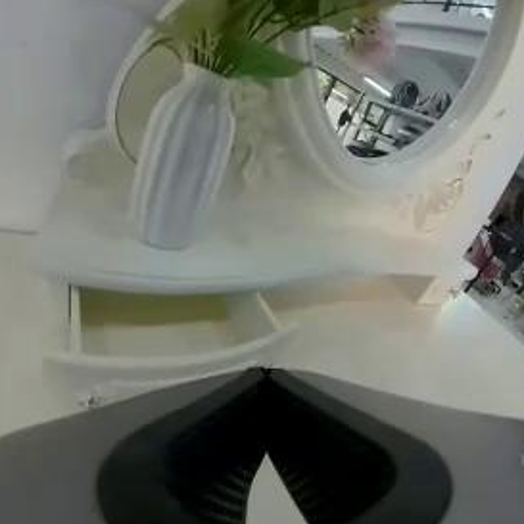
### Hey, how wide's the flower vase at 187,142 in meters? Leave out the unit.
0.056

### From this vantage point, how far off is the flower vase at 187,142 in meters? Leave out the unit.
0.170

